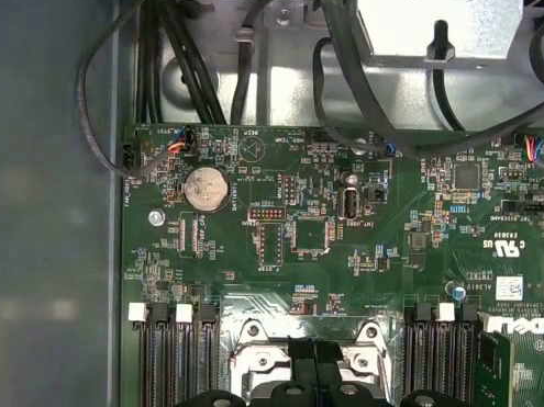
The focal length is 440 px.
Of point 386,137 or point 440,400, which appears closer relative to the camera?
point 440,400

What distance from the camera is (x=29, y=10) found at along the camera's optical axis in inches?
5.22

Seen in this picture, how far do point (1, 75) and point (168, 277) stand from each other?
11.5 cm

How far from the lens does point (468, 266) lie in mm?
206

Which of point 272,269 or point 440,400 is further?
point 272,269

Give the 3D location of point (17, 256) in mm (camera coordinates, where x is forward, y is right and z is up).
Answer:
(131, -75, -16)

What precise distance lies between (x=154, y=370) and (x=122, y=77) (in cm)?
13.9

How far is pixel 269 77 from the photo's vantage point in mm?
219

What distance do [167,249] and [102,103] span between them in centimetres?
7.2

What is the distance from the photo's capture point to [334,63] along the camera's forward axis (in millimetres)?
217

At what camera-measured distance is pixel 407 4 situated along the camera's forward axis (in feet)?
0.397

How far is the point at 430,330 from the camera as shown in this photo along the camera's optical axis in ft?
0.664

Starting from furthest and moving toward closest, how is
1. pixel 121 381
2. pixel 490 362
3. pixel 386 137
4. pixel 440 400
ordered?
pixel 121 381
pixel 490 362
pixel 386 137
pixel 440 400

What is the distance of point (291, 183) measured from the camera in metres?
0.206

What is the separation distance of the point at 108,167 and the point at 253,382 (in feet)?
0.372

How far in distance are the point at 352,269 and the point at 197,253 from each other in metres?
0.074

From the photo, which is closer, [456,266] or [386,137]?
[386,137]

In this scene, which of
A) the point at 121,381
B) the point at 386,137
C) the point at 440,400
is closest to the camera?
the point at 440,400

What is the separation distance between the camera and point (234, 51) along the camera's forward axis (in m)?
0.221

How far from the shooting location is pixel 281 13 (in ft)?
0.699

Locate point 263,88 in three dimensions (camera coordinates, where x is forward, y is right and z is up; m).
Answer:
(0.220, -0.004, 0.058)

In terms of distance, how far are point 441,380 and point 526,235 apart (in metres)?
0.081

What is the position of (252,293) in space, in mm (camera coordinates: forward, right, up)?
(208, -9, -43)
